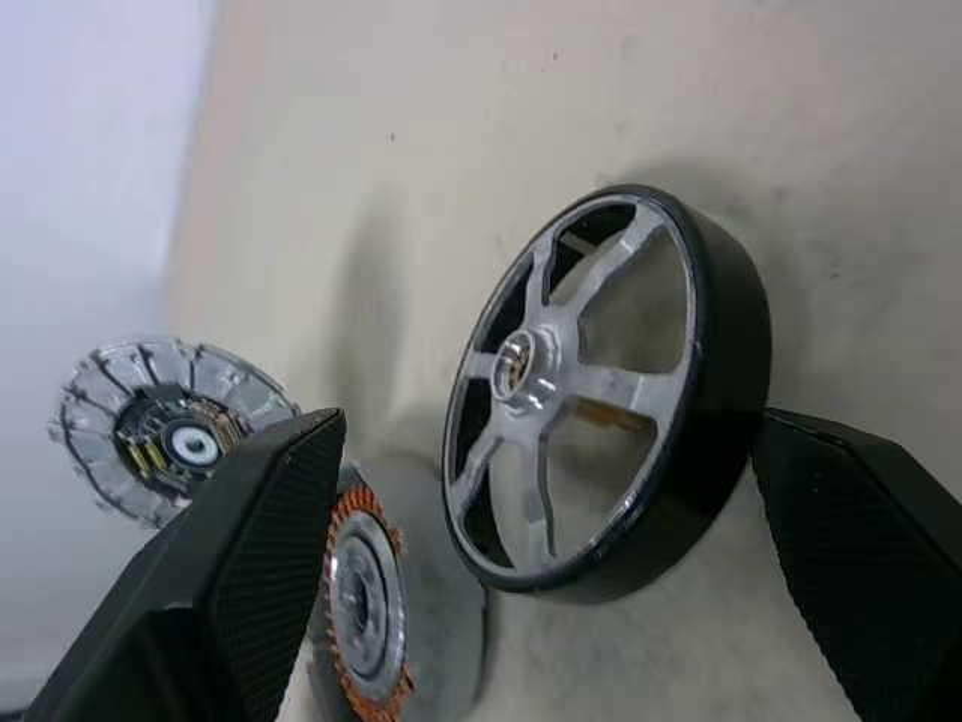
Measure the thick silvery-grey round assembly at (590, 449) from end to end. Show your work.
Actual size ≈ 6.7 cm
Edges: (543, 591), (674, 198)
Apparent size = √((674 - 543)² + (591 - 198)²) = 414 px
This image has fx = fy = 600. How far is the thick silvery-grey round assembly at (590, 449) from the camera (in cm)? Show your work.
Distance = focal length · actual size / apparent size = 600 · 6.7 / 414 = 9.7 cm
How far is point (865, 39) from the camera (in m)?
0.10
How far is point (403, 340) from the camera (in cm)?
22.8
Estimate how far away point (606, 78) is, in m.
0.14
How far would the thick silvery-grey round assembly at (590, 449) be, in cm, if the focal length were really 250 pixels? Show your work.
Distance = focal length · actual size / apparent size = 250 · 6.7 / 414 = 4.0 cm
